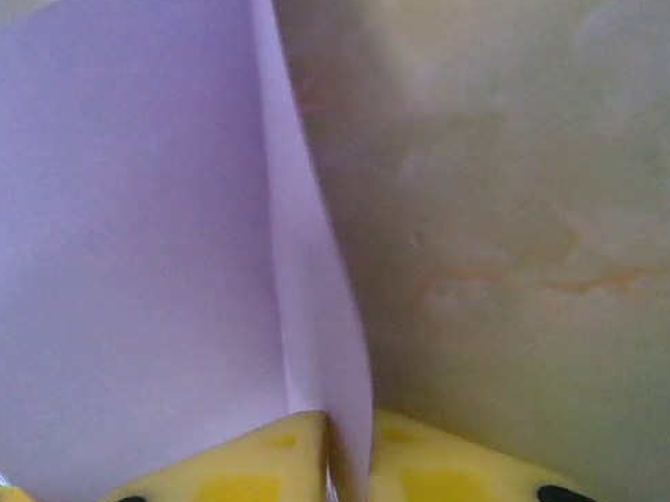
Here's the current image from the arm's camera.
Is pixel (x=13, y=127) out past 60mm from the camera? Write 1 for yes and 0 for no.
1

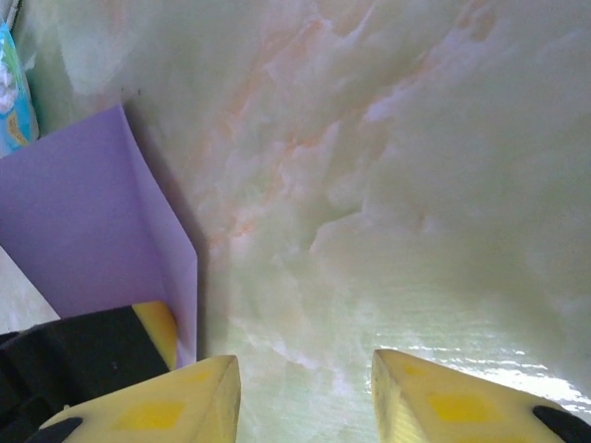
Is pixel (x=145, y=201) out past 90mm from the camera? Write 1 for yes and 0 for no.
1

